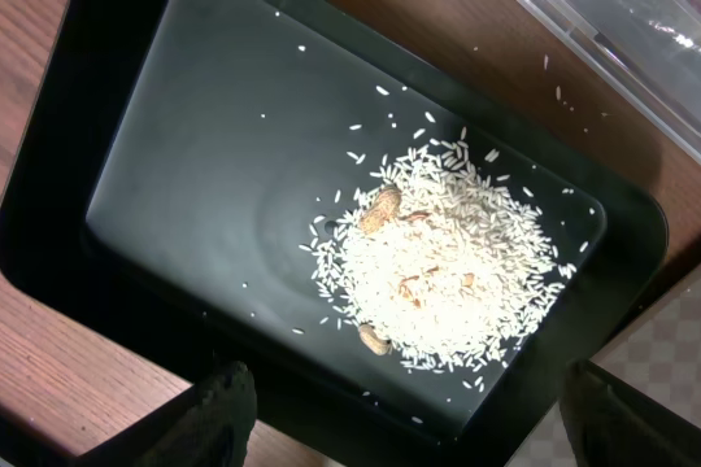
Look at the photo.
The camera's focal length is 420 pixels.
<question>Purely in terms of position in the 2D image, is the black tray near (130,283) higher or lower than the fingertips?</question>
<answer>Higher</answer>
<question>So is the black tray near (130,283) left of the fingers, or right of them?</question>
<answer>Left</answer>
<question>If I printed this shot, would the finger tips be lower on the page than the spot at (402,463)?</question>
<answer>No</answer>
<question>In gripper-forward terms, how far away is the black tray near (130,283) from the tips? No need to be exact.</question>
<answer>~0.13 meters</answer>
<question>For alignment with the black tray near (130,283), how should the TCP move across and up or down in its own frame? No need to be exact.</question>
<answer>Left: 0.16 meters, down: 0.06 meters</answer>
